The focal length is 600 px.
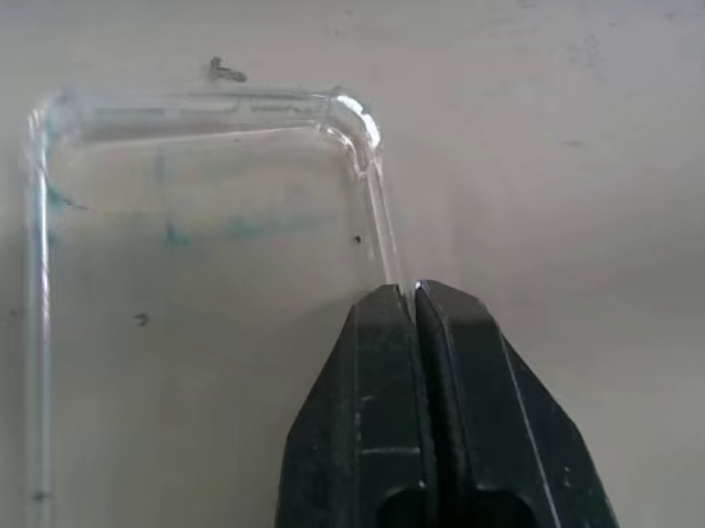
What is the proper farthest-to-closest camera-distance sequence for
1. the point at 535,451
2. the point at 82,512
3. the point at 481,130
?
the point at 481,130, the point at 82,512, the point at 535,451

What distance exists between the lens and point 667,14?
134 millimetres

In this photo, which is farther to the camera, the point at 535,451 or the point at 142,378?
the point at 142,378

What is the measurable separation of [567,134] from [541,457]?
0.079 meters

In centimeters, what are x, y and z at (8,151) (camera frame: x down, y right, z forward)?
(-1.9, -5.9, 10.3)

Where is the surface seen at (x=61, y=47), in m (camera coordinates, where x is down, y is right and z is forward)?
(-0.040, -0.053, 0.111)

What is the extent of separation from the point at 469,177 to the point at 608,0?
0.058 m

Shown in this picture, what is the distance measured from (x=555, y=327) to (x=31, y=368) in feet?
0.285

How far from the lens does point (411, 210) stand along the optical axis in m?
0.111

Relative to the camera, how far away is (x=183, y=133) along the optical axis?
0.109 m

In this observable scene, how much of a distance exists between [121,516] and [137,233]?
0.148 ft

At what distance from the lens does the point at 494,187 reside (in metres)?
0.114

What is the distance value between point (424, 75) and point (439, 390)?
0.074 meters

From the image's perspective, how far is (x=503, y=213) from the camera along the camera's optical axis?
0.368ft

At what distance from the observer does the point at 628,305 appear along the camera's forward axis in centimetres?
10.8

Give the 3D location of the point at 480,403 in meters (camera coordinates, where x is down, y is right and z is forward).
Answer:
(0.015, 0.014, 0.065)

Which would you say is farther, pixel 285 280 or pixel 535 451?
pixel 285 280

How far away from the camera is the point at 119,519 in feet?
0.282

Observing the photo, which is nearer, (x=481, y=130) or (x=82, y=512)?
(x=82, y=512)

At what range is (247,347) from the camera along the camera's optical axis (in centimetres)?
9.9

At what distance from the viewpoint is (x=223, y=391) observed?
0.095 m

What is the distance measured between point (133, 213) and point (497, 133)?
7.0 cm

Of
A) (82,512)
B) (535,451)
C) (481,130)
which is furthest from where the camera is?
(481,130)
